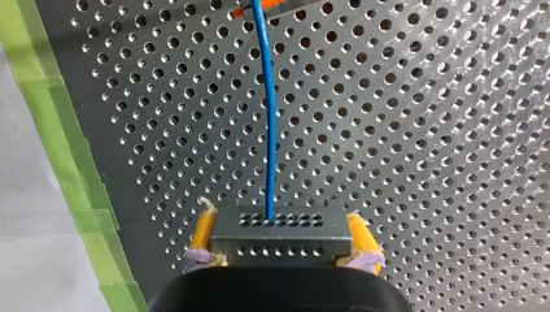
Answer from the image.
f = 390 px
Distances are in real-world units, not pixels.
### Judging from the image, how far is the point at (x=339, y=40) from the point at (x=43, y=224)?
Roughly 33.4 centimetres in a straight line.

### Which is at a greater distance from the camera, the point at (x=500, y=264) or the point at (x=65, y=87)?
The point at (x=500, y=264) is the more distant one.

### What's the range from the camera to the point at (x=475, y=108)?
I'd estimate 31.4 centimetres.

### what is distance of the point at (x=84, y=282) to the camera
Somewhere near 42.1 centimetres.

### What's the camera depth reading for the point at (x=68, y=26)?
The camera is 30.4 centimetres from the point at (x=68, y=26).

